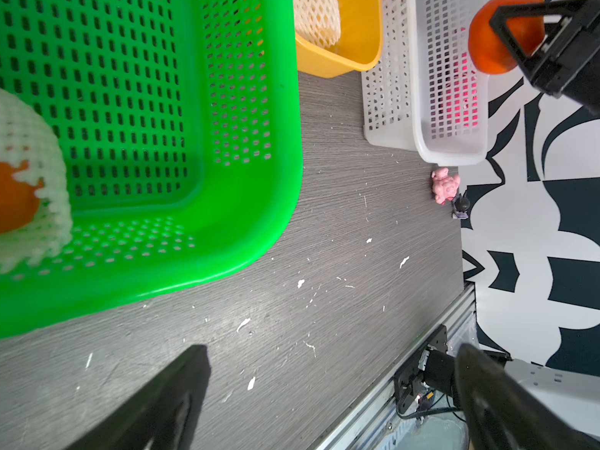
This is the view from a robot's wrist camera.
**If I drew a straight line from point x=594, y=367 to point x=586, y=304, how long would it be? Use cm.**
roughly 13.6 centimetres

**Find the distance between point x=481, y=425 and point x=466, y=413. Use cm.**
Around 0.7 centimetres, point to point.

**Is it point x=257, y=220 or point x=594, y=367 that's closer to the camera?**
It looks like point x=257, y=220 is nearer.

